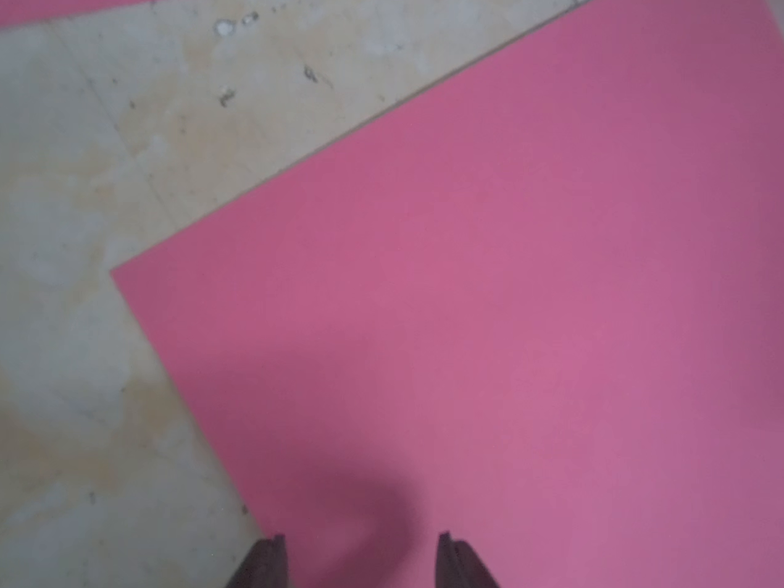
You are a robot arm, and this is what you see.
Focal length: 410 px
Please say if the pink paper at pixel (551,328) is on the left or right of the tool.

right

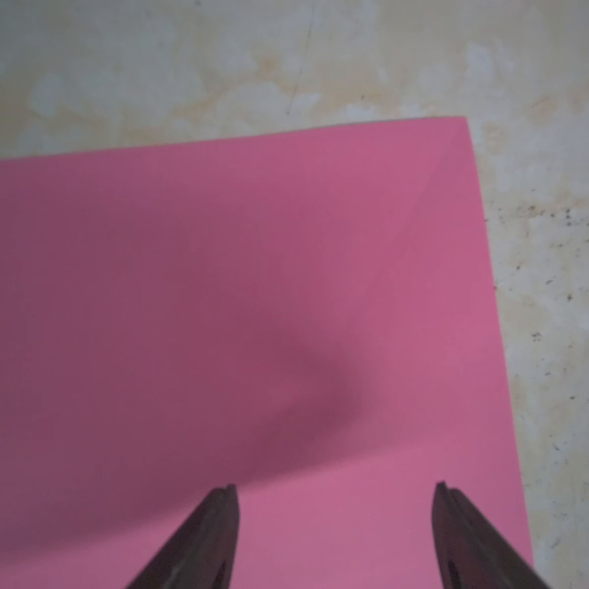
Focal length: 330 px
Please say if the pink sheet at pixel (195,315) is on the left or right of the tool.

left

